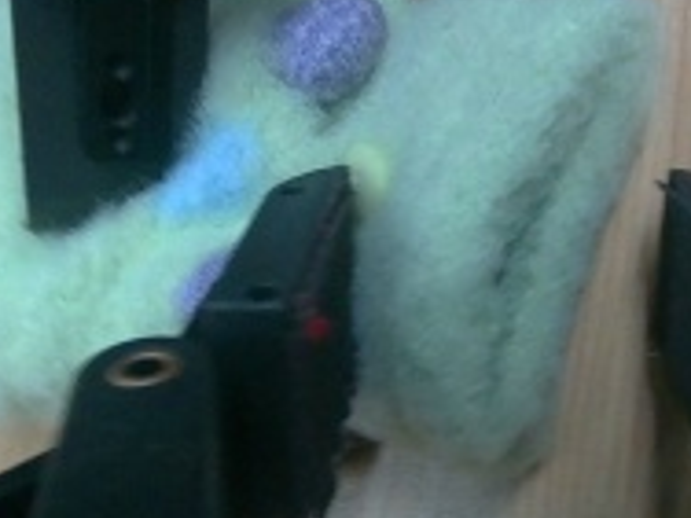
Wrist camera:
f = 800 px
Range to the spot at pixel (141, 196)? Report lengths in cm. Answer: 10.7
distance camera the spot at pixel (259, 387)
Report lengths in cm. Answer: 7.0
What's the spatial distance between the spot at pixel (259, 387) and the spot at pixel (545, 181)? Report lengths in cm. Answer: 4.3
